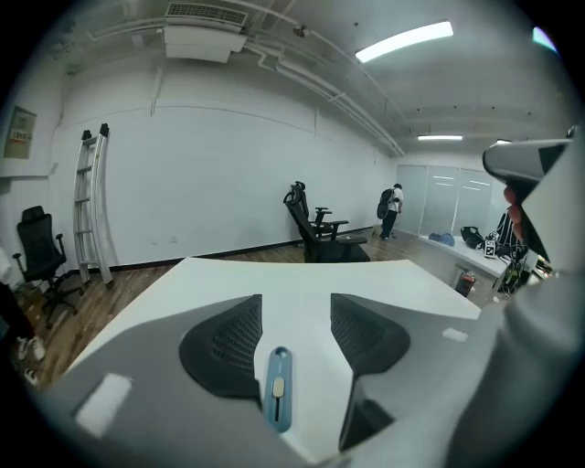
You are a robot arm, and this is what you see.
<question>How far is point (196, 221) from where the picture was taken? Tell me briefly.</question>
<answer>The distance from the camera to point (196, 221) is 6.47m.</answer>
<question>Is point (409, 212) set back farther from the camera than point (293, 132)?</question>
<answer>Yes.</answer>
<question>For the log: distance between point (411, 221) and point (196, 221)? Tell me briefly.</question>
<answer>The distance from point (411, 221) to point (196, 221) is 20.45m.</answer>
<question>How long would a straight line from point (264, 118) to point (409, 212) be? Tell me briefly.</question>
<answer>distance from point (264, 118) to point (409, 212) is roughly 17.60m</answer>
